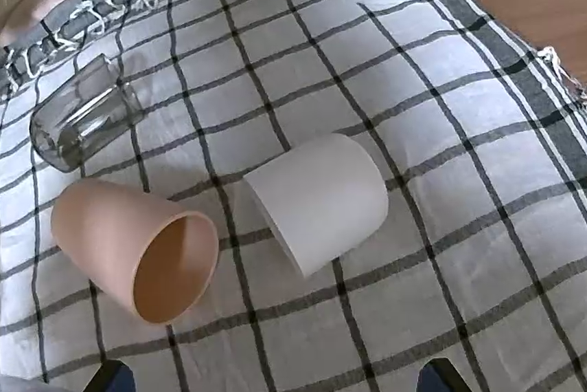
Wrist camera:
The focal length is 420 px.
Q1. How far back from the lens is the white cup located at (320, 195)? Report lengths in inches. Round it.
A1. 8 inches.

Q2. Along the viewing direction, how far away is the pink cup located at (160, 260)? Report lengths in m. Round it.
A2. 0.27 metres.

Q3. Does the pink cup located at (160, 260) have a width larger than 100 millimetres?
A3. No.

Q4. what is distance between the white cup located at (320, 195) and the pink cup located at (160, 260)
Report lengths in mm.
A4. 120 millimetres.

